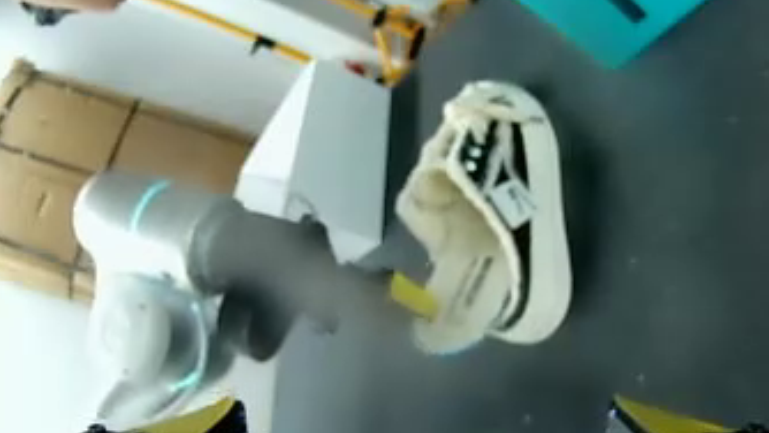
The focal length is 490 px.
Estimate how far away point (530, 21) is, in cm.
50.8
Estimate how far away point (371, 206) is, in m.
0.67
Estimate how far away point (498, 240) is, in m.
0.38
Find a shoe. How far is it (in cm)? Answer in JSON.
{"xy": [482, 196], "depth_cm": 35.4}
